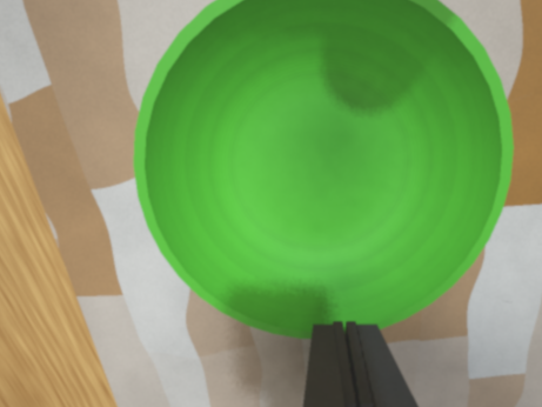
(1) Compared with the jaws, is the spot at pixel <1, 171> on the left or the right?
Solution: Left
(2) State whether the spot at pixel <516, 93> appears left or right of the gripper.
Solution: Right
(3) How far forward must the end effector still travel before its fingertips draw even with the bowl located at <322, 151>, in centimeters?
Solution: 5 cm
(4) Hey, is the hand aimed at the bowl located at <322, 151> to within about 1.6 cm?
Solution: No
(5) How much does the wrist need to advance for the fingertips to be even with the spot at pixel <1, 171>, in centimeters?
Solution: 6 cm
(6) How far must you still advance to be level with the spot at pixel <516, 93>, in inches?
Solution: 2 in
